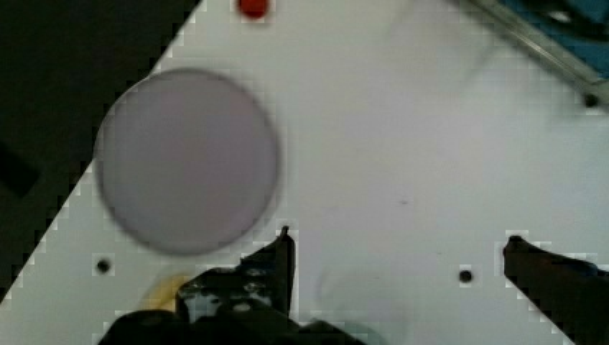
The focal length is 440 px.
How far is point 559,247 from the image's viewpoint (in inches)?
18.42

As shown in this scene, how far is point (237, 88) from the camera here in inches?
17.92

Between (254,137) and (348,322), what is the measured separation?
215 mm

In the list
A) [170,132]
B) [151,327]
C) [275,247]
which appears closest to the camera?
[151,327]

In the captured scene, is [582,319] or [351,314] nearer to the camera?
[582,319]

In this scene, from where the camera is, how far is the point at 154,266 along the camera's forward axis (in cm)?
47.1

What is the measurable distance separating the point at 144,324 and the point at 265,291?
3.0 cm

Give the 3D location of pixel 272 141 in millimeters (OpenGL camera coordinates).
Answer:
(-41, 27, -459)

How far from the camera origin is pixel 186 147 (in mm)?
451

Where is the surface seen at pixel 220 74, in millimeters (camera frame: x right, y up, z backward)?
(-93, 96, -453)

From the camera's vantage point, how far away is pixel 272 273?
0.402ft

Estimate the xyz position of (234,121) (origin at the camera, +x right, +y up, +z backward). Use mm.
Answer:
(-78, 48, -454)

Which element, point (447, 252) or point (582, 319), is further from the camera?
point (447, 252)

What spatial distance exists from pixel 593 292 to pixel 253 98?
37.9 centimetres

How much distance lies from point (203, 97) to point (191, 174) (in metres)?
0.080

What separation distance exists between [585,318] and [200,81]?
1.315 feet

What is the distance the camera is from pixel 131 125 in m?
0.447

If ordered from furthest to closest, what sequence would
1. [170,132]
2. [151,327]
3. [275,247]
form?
[170,132], [275,247], [151,327]

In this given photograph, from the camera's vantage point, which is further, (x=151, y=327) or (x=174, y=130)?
(x=174, y=130)

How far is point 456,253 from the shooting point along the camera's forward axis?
0.465 meters

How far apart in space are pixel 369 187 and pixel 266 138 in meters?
0.120

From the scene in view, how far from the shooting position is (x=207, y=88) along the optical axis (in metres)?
0.452

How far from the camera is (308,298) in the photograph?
1.503 ft
